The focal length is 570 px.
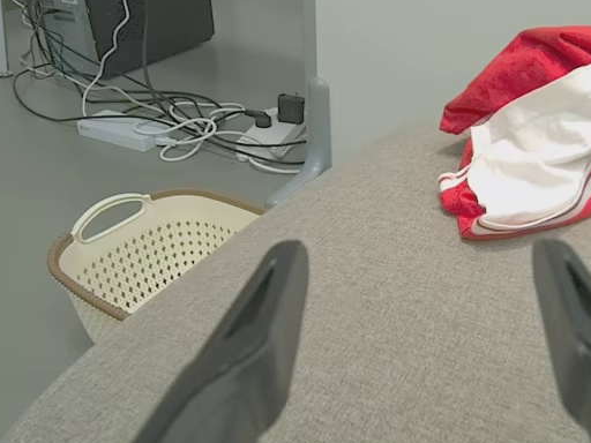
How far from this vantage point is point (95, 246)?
84.0 centimetres

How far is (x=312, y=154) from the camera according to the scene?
107.8 cm

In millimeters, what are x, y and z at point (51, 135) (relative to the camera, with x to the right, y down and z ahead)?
(-559, -203, 1495)

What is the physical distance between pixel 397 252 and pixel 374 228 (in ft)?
0.107

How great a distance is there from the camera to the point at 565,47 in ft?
1.128

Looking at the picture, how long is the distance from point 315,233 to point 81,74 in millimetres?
1625

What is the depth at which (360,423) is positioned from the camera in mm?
242

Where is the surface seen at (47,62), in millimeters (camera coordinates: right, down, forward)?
(-712, -470, 1872)

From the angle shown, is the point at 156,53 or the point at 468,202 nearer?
the point at 468,202

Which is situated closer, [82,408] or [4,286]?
[82,408]

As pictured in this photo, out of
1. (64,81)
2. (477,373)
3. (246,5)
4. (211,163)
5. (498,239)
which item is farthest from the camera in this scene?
(246,5)

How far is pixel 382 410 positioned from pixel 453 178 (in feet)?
0.628

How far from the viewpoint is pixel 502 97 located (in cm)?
38.6

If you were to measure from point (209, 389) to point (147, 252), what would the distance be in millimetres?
832

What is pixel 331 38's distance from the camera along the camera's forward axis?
95.5 cm

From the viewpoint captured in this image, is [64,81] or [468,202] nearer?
[468,202]

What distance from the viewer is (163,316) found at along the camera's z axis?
1.091ft

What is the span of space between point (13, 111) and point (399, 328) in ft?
5.157

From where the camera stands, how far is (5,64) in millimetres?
1827

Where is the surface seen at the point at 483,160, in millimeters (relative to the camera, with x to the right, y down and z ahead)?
(125, -41, 368)

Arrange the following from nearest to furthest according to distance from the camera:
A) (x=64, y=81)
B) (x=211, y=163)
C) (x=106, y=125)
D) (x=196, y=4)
(x=211, y=163) < (x=106, y=125) < (x=64, y=81) < (x=196, y=4)

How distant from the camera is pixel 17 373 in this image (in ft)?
2.798

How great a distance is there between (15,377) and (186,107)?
2.898ft
